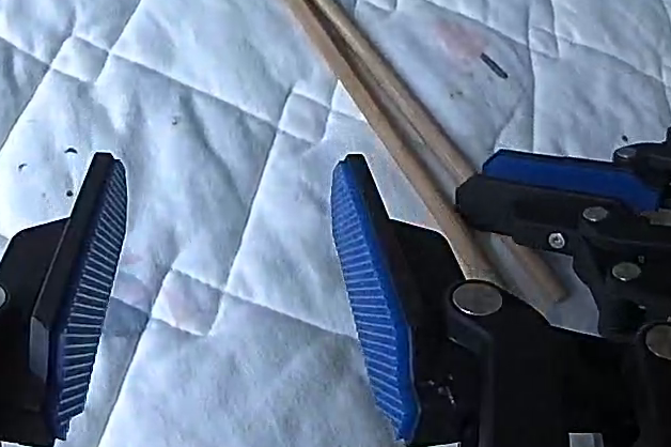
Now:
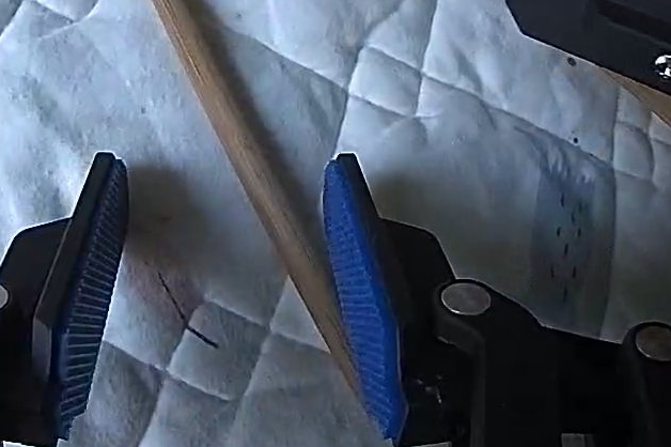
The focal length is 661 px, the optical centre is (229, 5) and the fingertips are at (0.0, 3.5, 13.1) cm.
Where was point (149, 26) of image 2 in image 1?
[370, 144]
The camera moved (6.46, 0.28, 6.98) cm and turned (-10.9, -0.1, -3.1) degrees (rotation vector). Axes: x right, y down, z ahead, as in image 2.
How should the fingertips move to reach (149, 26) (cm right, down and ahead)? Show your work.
Match in image 1: (370, 144)
Lens distortion: small
With the camera's turn undone = (370, 144) rotated by (10.9, 0.1, 3.1) degrees = (364, 24)
Shift in x = 364 - 149 = 215 px
Pixels from centre = 364 - 229 = 135 px
Depth = (focal length * move right - pixels from centre * move ahead) / shift = (661 * 6.46 - 135 * 6.98) / 215 = (4270.06 - 942.3) / 215 = 3327.76 / 215 = 15.5 cm
Right of the camera = (x - centre x) * depth / focal length = (149 - 229) * 15.5 / 661 = -1.9 cm
Down from the camera = (y - centre y) * depth / focal length = (26 - 5) * 15.5 / 661 = 0.5 cm
Offset = (right, down, depth) - fingertips = (-1.9, 0.5, 15.5) - (0.0, 3.5, 13.1) = (-1.9, -3.0, 2.4) cm
Between the fingers? no
